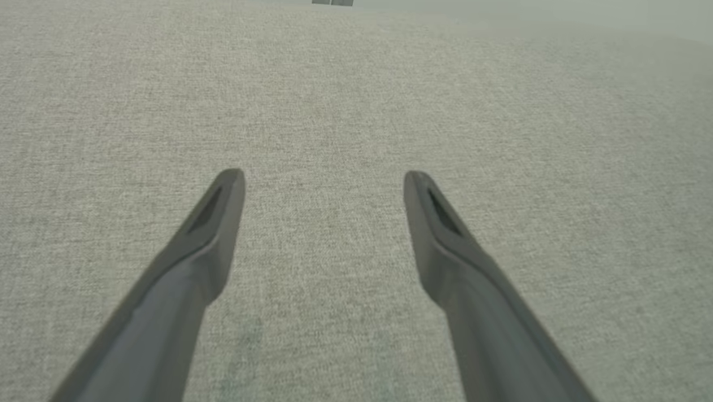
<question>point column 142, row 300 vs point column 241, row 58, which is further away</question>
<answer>Point column 241, row 58, by depth.</answer>
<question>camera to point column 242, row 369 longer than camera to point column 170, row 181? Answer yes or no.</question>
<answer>no</answer>
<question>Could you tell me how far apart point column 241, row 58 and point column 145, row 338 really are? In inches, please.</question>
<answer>That's roughly 9.1 inches.</answer>
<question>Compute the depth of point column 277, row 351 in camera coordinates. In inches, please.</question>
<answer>Point column 277, row 351 sits about 5.6 inches away.</answer>
